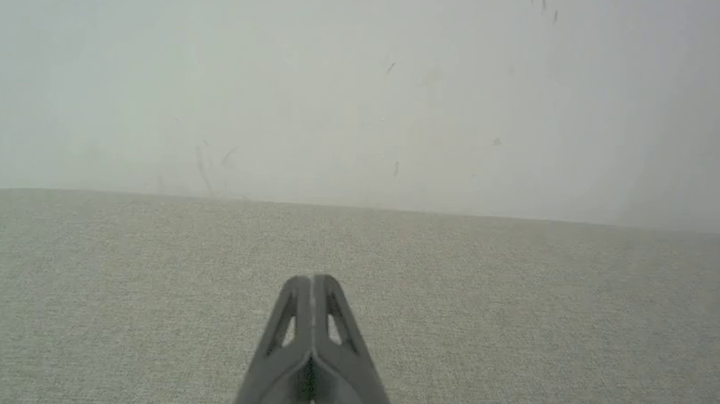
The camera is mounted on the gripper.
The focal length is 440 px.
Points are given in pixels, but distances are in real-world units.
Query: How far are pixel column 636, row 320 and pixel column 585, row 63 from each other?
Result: approx. 35.6cm
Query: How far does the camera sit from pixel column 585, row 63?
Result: approx. 56.2cm
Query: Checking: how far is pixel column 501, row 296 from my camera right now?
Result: approx. 32.8cm
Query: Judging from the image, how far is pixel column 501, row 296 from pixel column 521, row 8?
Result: approx. 36.0cm
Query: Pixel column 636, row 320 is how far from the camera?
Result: approx. 32.2cm
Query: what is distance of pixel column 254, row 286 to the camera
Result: approx. 30.4cm
